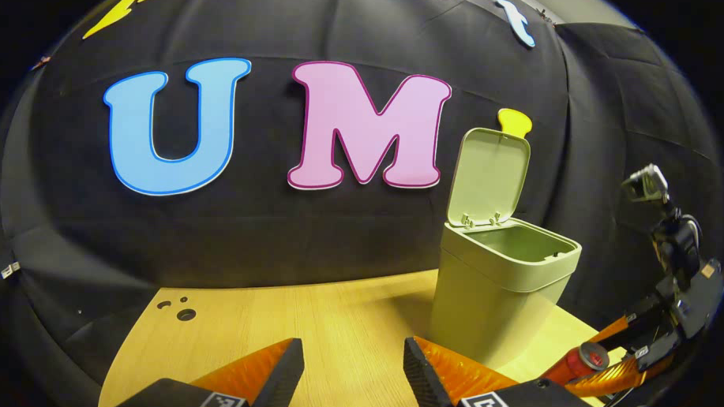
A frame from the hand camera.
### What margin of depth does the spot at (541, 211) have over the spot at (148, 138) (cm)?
Roughly 42.0 centimetres

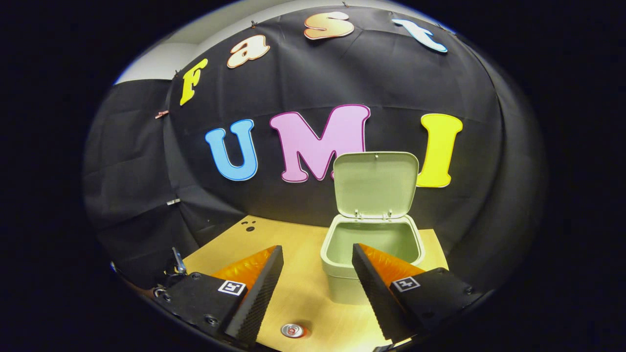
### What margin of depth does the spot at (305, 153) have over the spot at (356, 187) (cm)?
Roughly 19.6 centimetres

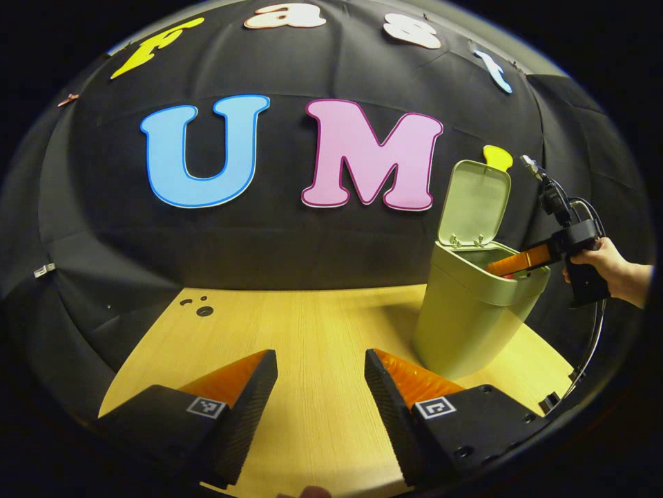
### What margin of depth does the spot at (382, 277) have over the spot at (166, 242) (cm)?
Roughly 16.8 centimetres

